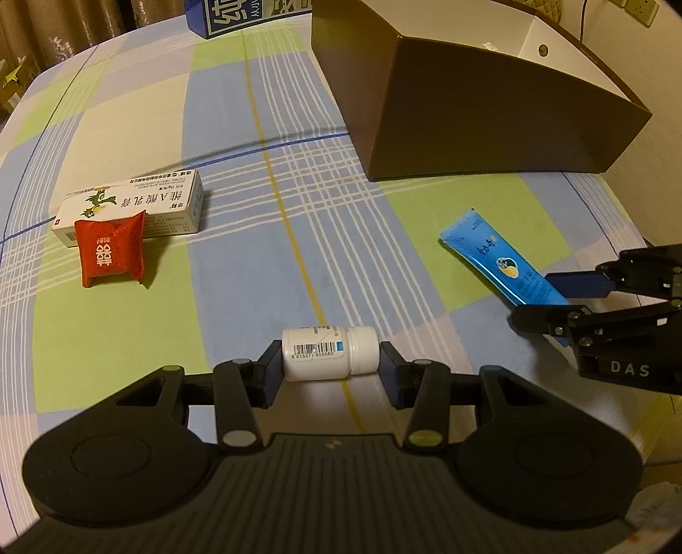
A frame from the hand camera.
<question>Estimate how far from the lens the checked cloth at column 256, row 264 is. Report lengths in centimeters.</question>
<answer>19.7 cm</answer>
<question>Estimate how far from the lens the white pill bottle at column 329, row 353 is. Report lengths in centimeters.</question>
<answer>14.5 cm</answer>
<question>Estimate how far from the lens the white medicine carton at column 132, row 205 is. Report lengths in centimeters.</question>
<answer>18.3 cm</answer>
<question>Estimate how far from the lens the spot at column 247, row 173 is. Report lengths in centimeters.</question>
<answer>23.1 cm</answer>
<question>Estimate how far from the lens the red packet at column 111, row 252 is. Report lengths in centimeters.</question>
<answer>16.7 cm</answer>
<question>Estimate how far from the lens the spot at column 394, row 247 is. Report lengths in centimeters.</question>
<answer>21.0 cm</answer>
